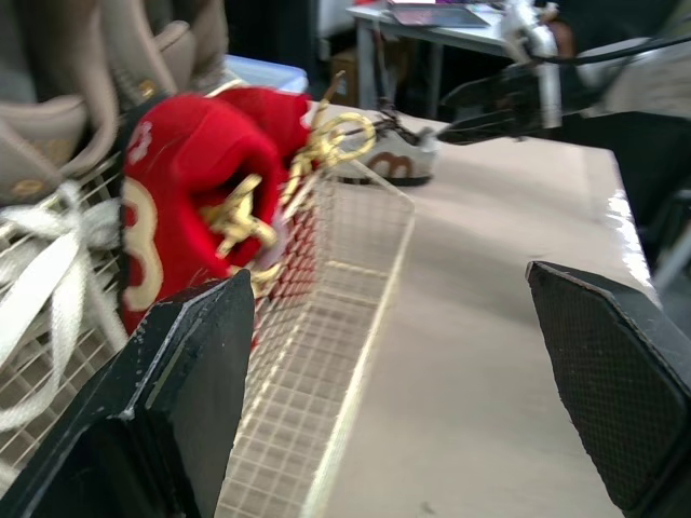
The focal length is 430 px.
<question>how far away is the spot at (524, 121) from the camera in this shot
1: 74.0 centimetres
2: 18.6 centimetres
3: 147.6 centimetres
4: 37.1 centimetres</question>
<answer>4</answer>
<question>how far away is the spot at (405, 324) from the camera in this shot
1: 36.6 centimetres
2: 80.2 centimetres</question>
<answer>1</answer>
<question>how far away is the spot at (259, 492) from the camera in this shot
1: 12.5 centimetres
2: 6.3 centimetres
3: 25.0 centimetres
4: 49.8 centimetres</question>
<answer>3</answer>
<question>how far away is the spot at (146, 253) from the camera in this shot
1: 18.9 centimetres
2: 9.0 centimetres</question>
<answer>1</answer>
<question>how far away is the spot at (244, 173) from the camera in this shot
1: 4.8 centimetres
2: 9.4 centimetres
3: 2.4 centimetres
4: 18.5 centimetres</question>
<answer>4</answer>
<question>how far away is the spot at (235, 478) from the camera in this shot
1: 25.4 centimetres
2: 48.5 centimetres
3: 92.7 centimetres
4: 13.3 centimetres</question>
<answer>1</answer>
